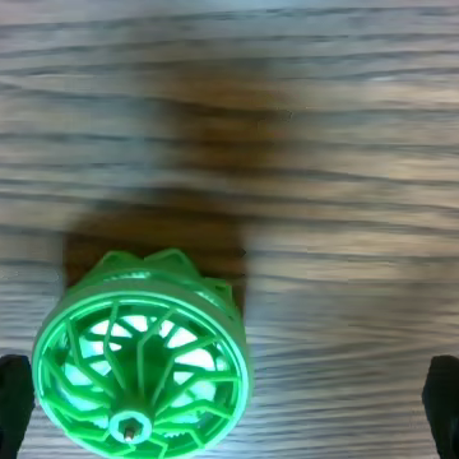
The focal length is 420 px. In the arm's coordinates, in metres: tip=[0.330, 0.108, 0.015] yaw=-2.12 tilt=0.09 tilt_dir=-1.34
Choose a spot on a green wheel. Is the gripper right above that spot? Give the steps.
Green wheel: at (144, 374)
Spot straight below the gripper: (221, 379)
Error right in the picture ≈ -0.017 m
Error up in the picture ≈ 0.006 m
Picture right, in the arm's axes = (cos(yaw), sin(yaw)) = (cos(-2.12), sin(-2.12)) = (-0.522, -0.853)
Picture up, in the arm's axes = (-sin(yaw), cos(yaw)) = (0.853, -0.522)
Move = error right × picture right + error up × picture up = -0.017 × (-0.522, -0.853) + 0.006 × (0.853, -0.522) = (0.014, 0.011) m
Target = tip + move = (0.330, 0.108) + (0.014, 0.011) = (0.344, 0.119) m
Distance to move = √(0.014² + 0.011²) = 0.018 m
Lined up (within 0.02 m)? 0.018 < 0.02, so yes
